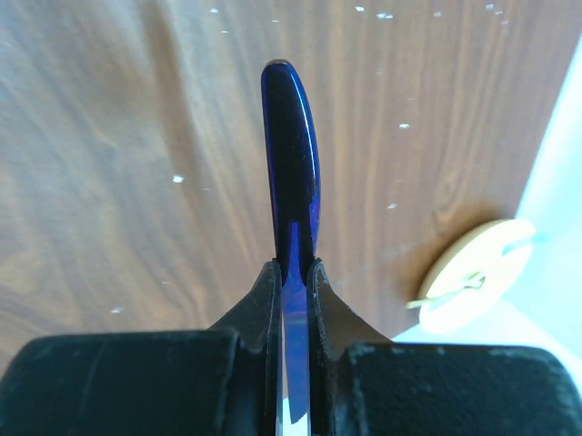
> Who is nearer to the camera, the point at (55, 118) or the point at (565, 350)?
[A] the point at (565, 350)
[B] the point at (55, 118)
B
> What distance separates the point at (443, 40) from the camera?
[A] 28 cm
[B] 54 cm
A
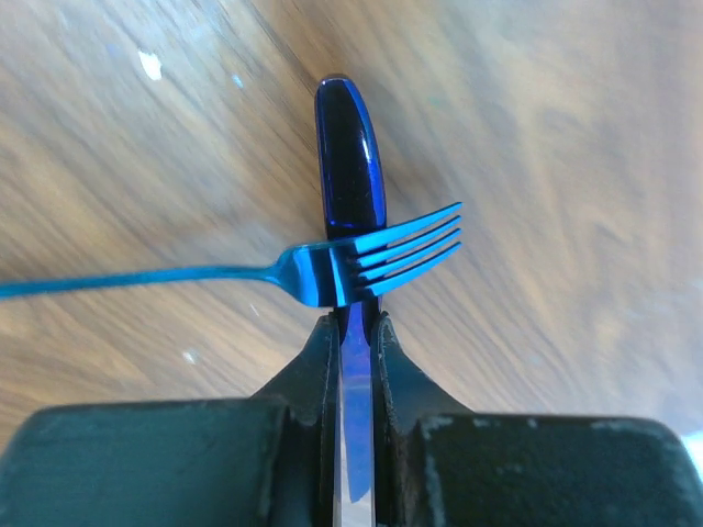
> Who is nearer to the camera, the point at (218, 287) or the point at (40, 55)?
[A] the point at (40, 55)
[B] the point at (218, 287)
A
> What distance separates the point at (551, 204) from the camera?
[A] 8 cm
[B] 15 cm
B
